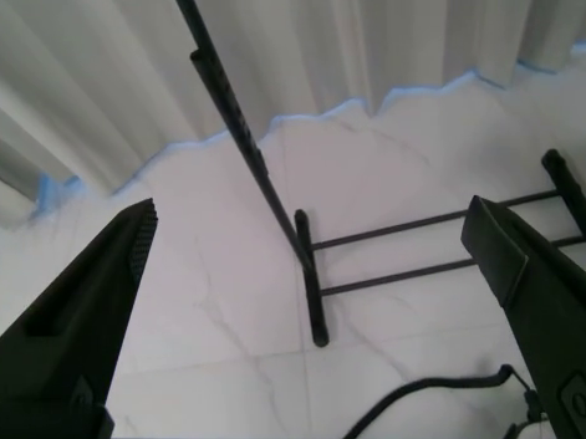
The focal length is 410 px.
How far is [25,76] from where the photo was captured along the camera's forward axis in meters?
1.117

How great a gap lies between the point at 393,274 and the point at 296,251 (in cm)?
28.5

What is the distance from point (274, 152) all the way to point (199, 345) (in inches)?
26.22

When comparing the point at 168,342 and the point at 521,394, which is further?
the point at 168,342

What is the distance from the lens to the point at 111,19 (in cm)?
112.7

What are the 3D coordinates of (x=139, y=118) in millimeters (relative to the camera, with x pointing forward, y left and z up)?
(1457, 556, 365)

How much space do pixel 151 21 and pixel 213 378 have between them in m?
1.003

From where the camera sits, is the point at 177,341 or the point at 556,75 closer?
the point at 177,341

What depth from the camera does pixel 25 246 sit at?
1.390m

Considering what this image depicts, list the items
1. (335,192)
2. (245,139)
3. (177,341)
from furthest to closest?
(335,192)
(177,341)
(245,139)

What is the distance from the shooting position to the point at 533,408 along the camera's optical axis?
0.858m

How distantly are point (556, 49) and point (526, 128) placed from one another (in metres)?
0.313

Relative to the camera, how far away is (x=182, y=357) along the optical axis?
1.090m

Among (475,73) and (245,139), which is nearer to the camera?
(245,139)

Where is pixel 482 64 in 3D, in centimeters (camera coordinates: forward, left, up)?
(135.4, -61.6, 50.9)

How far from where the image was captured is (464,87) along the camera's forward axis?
1.354 meters

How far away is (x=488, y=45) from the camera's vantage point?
130.1cm

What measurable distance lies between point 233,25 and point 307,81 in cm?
32.7

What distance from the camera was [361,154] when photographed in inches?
51.49

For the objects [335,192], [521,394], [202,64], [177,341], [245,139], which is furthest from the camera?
[335,192]

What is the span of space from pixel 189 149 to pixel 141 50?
373 millimetres

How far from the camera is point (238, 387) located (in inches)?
40.23

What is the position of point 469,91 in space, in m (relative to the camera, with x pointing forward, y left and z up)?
(1.340, -0.570, 0.415)
